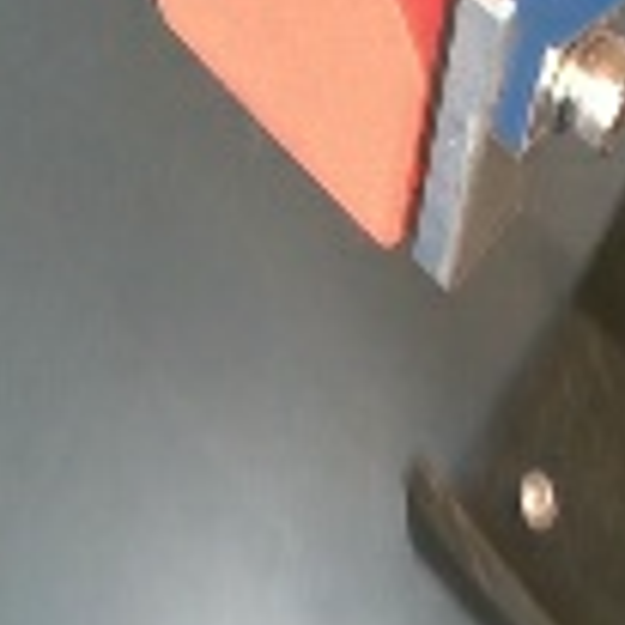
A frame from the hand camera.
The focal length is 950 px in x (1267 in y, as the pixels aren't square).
Input: depth check: pixel <373, 470> vs pixel <439, 69>, which is farther
Answer in JSON.
Output: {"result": "pixel <373, 470>"}
Input: Depth check: which is nearer the camera, pixel <621, 445> or pixel <294, 63>? Answer in JSON.
Output: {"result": "pixel <294, 63>"}
Input: Depth to pixel <257, 239>, please. Use centimetres. No need to be exact. Answer in JSON.
Output: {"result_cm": 33}
Input: Would you say pixel <336, 591> is behind pixel <470, 21>, depth-wise, from the camera's view? Answer in JSON.
Output: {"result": true}
Input: How far would I have to move to get from pixel <439, 69> to pixel <621, 445> in a straight line in centimetres? No need to be exact. Answer in JSON.
Output: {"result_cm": 19}
Input: Distance from pixel <336, 591> to pixel <373, 470> in centimetres? No need to be exact. Answer in JSON.
Output: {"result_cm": 3}
Input: Estimate, in the real 3D scene, the distance from pixel <470, 21> to pixel <294, 63>. Use centimetres. No need to be exact. Answer in JSON.
Output: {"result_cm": 3}
